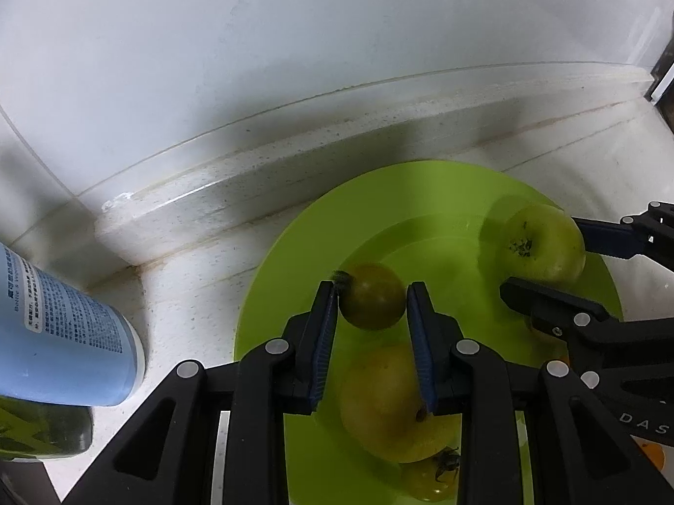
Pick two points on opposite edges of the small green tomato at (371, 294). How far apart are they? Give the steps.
Physical size: about 2.6 cm
Edge pixels: (364, 263), (379, 329)
Size in the image = sqrt((379 - 364)^2 + (329 - 263)^2) = 68 px
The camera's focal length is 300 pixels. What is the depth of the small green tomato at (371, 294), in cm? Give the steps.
Distance from the camera = focal length * physical size / size in the image = 300 * 2.6 / 68 = 11.5 cm
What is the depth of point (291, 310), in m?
0.133
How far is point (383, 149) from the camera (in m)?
0.176
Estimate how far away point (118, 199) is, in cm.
11.7
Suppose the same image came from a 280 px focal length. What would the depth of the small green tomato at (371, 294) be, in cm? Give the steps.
Distance from the camera = focal length * physical size / size in the image = 280 * 2.6 / 68 = 10.7 cm
